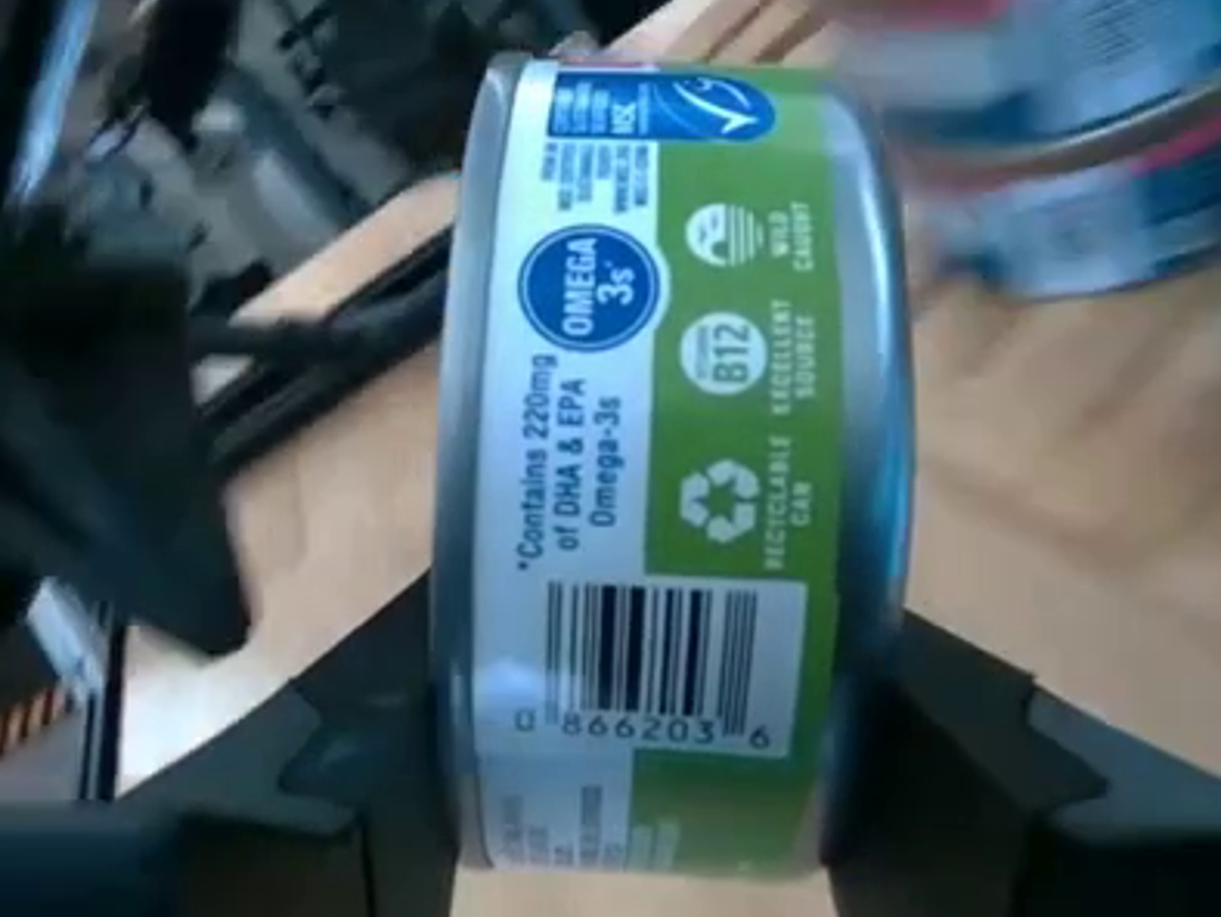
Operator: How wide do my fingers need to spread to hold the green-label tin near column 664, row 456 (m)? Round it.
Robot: Something like 0.04 metres.
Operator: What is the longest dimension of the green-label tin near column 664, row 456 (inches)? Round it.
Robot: I'd guess 3 inches.
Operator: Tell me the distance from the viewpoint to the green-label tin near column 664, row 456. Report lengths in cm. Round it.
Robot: Maybe 8 centimetres.
